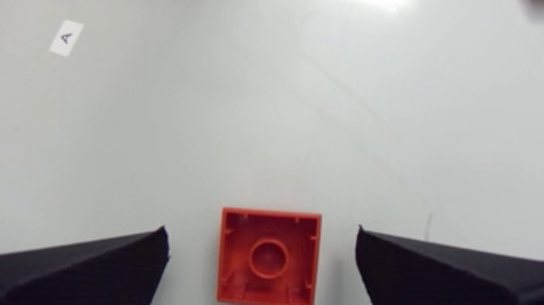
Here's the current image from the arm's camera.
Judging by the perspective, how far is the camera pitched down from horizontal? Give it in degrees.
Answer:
83°.
